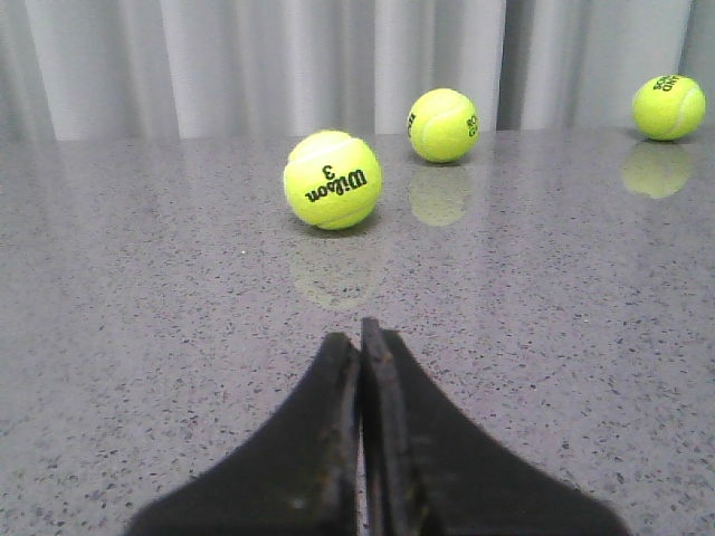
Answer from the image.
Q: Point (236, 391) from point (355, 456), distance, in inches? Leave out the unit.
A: 6.1
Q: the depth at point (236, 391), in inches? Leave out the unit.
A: 9.4
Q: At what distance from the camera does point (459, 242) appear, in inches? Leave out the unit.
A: 14.6
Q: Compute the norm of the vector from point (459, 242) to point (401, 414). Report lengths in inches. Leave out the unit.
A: 11.6
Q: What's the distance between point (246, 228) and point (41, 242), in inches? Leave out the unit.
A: 5.7
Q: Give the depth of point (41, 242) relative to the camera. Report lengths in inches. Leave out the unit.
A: 15.5
